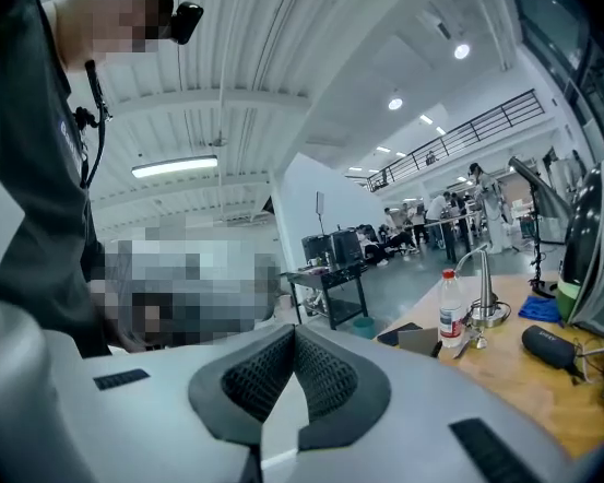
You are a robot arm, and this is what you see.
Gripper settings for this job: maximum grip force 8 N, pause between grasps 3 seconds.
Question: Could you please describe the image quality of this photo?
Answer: The image has strong fisheye distortion, and some areas on the left are pixelated.

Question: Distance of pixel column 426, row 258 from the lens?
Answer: 3.12 m

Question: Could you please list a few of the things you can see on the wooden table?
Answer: Plastic bottle, blue cloth, black case, metal stand

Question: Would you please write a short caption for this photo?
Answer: A wide-angle view from a gripper in a busy, high-ceilinged workshop with people in the background.

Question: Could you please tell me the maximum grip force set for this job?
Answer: The maximum grip force is set to 8 N.

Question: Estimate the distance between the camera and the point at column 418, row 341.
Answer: 0.27 m

